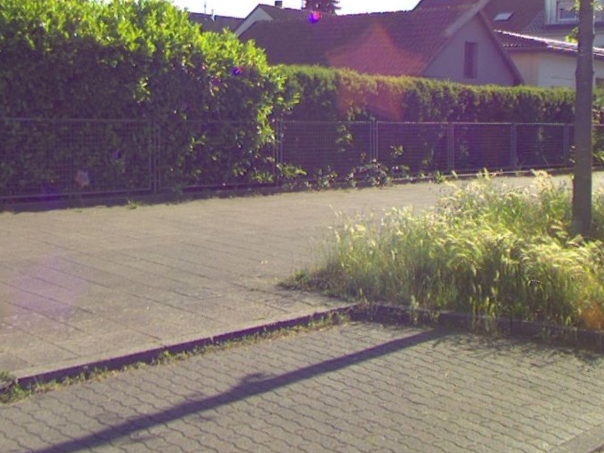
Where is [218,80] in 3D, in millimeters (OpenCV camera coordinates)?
(-1166, -1977, 12362)

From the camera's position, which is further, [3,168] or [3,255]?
[3,168]

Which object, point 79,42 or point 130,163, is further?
point 130,163

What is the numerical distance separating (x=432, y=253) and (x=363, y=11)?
23608 millimetres

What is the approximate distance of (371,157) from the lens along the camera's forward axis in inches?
613

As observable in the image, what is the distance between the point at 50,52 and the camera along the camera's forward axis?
995cm

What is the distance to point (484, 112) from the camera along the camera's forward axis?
730 inches

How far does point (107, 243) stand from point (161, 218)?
184 cm

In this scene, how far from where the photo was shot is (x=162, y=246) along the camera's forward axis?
321 inches

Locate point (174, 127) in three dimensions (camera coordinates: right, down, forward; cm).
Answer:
(-172, -128, 1179)

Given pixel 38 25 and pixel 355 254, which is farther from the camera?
pixel 38 25

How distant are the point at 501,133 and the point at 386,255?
12469 mm

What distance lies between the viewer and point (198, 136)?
1227 cm

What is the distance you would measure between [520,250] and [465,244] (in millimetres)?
481

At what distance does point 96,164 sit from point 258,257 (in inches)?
147

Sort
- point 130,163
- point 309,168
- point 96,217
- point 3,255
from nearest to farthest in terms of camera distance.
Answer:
point 3,255 → point 96,217 → point 130,163 → point 309,168

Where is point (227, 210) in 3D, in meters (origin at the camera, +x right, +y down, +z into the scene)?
(-0.91, -0.18, 10.75)

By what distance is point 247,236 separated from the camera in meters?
8.95

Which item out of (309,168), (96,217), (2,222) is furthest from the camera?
(309,168)

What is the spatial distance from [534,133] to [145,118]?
1137 cm

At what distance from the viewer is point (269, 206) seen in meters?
11.6

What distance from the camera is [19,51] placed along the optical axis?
972cm

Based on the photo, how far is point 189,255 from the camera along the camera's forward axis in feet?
25.3
